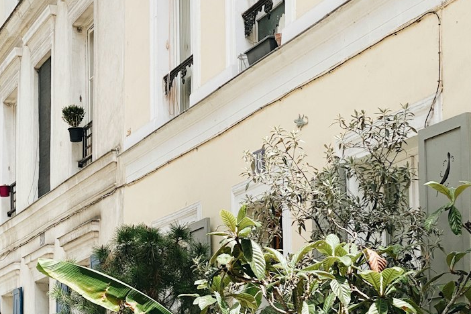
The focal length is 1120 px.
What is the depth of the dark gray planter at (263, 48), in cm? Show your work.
Opposite edges: (246, 60), (276, 39)
Real size ≈ 31.2 cm
Size in the image = √((276 − 246)² + (60 − 39)²) = 37 px
Distance from the camera = focal length × real size / size in the image = 1120 × 31.2 / 37 = 944.4 cm
